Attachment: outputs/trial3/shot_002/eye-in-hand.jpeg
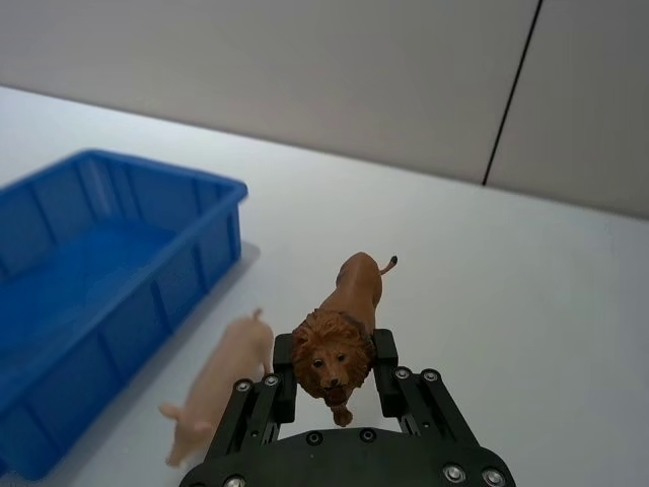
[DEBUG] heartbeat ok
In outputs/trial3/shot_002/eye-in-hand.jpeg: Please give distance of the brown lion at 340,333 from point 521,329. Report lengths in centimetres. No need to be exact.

21 centimetres.

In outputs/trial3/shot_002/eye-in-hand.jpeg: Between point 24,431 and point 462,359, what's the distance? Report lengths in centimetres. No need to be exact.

26 centimetres.

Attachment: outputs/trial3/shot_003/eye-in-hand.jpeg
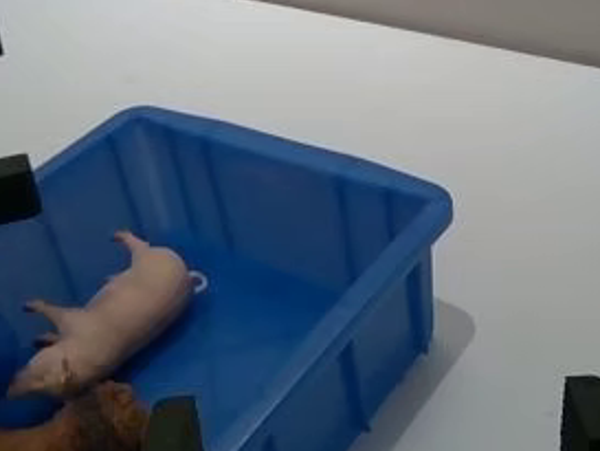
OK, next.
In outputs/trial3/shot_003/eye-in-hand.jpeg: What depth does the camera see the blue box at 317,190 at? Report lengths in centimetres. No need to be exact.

37 centimetres.

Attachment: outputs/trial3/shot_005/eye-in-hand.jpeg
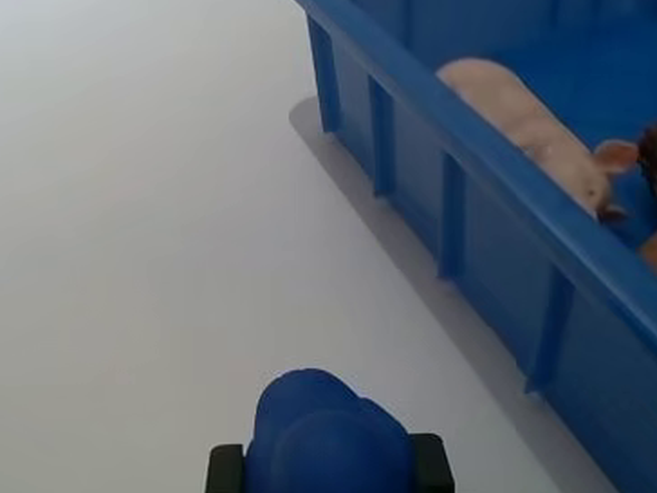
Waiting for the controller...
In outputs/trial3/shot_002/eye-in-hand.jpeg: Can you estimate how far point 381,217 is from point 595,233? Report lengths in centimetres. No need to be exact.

22 centimetres.

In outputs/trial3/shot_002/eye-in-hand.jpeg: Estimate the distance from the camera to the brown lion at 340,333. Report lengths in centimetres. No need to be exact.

16 centimetres.

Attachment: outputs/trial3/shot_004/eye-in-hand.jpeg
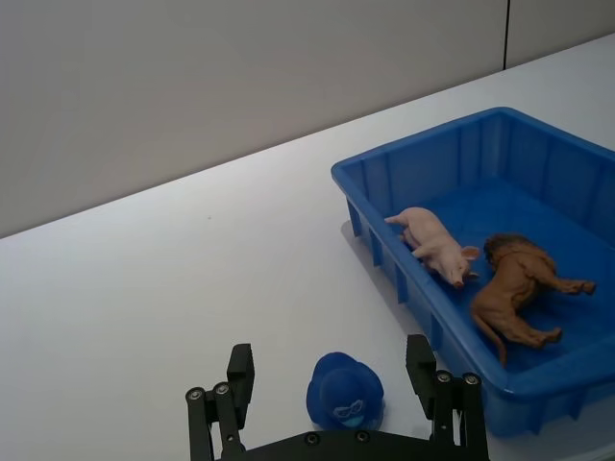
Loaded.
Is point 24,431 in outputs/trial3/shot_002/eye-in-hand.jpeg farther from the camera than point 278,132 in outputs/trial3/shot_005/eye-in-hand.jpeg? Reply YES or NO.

NO.

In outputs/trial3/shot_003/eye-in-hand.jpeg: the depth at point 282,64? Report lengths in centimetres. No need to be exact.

58 centimetres.

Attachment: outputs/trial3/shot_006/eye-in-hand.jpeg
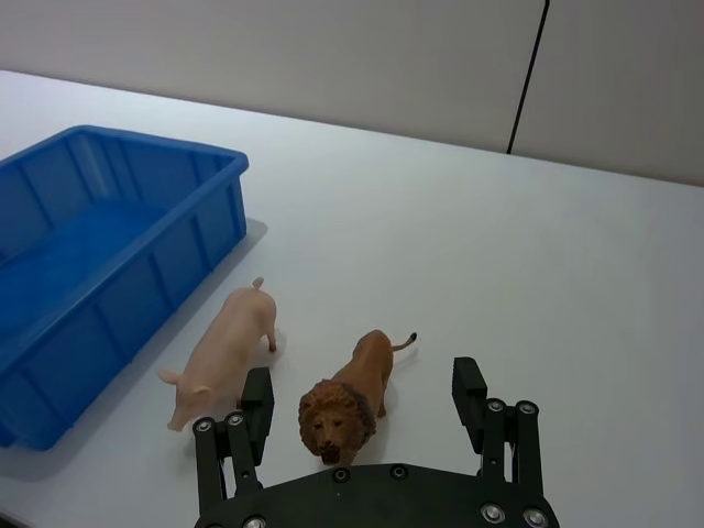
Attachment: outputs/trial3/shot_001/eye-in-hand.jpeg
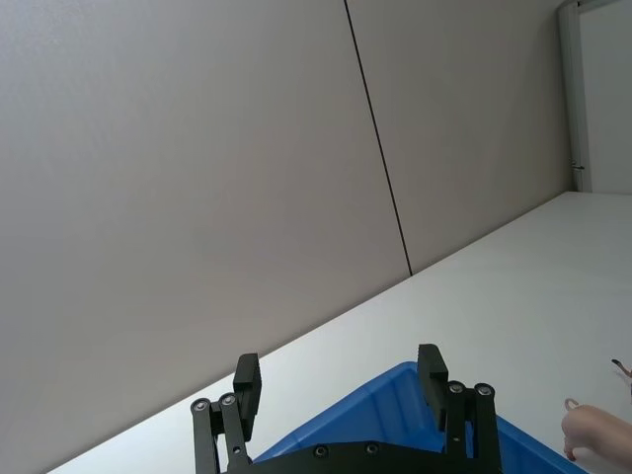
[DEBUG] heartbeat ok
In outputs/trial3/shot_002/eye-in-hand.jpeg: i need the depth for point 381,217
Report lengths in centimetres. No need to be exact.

43 centimetres.

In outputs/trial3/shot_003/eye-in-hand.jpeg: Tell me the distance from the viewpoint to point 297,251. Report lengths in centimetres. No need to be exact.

40 centimetres.

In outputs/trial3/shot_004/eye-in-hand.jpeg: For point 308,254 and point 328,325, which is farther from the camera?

Point 308,254.

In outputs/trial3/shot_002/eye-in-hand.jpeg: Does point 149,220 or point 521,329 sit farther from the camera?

Point 149,220.

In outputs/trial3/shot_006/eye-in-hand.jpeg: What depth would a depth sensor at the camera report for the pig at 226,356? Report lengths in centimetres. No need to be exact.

23 centimetres.

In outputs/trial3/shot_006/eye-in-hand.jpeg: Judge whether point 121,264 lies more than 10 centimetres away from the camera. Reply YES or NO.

YES.

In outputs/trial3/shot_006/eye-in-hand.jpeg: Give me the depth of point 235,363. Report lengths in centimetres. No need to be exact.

23 centimetres.

